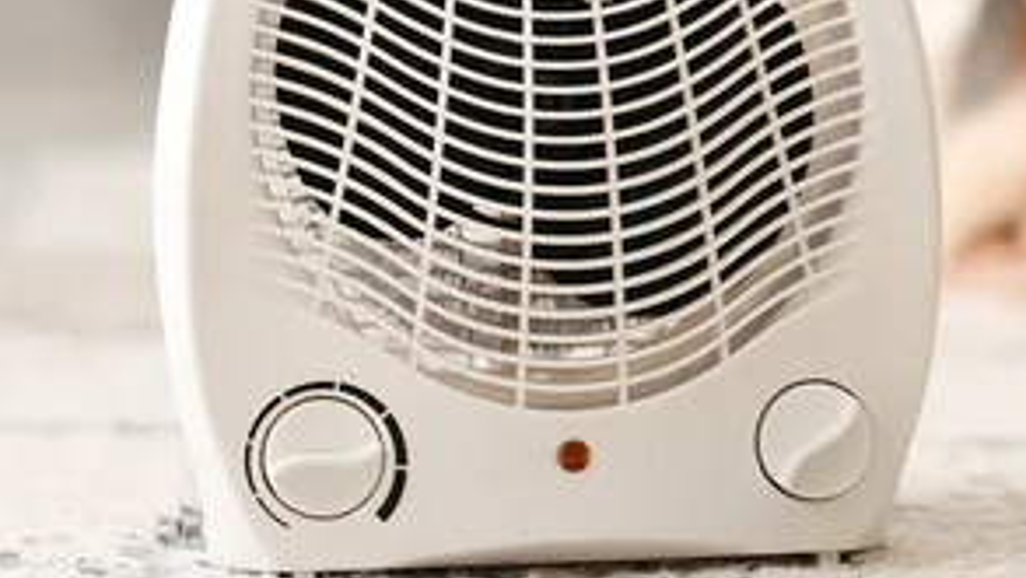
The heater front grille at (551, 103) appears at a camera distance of 120.8 cm.
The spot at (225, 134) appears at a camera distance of 118.4 cm.
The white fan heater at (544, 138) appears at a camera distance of 119.7 cm.
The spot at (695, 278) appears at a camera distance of 121.6 cm.
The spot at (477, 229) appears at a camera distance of 120.0 cm.
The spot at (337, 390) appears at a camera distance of 119.9 cm.
